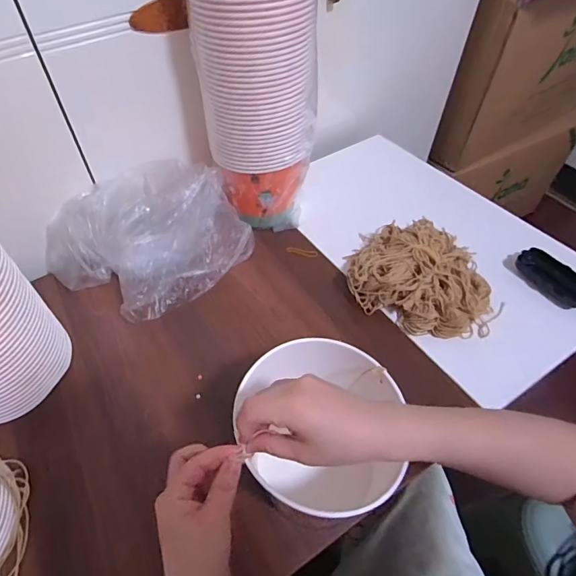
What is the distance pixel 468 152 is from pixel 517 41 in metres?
0.36

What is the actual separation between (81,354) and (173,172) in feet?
1.05

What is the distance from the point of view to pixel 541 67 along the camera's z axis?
110.3 centimetres

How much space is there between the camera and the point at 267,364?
0.42 meters

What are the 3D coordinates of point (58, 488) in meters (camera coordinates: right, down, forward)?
(-0.271, 0.234, 0.475)

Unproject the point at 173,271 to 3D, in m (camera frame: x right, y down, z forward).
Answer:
(-0.180, -0.028, 0.622)

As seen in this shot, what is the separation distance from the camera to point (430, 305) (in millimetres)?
602

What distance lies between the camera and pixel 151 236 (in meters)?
0.59

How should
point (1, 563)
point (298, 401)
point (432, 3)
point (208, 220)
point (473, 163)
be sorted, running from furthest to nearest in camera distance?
1. point (473, 163)
2. point (432, 3)
3. point (208, 220)
4. point (1, 563)
5. point (298, 401)

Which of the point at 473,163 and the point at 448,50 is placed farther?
the point at 473,163

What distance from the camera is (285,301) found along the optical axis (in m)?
0.65

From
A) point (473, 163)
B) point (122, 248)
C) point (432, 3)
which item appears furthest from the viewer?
point (473, 163)

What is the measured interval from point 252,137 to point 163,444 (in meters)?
0.44

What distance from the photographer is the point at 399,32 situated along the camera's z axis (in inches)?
43.14

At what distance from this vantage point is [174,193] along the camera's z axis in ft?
2.07

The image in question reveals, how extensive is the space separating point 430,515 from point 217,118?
0.64 meters

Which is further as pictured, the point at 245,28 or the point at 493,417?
the point at 245,28

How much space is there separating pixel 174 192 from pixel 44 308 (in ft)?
0.84

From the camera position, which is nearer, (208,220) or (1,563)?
(1,563)

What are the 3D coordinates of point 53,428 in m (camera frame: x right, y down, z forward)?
(-0.308, 0.183, 0.521)

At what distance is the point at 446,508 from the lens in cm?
62.1

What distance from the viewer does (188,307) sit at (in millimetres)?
630

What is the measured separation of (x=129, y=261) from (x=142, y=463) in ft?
0.91
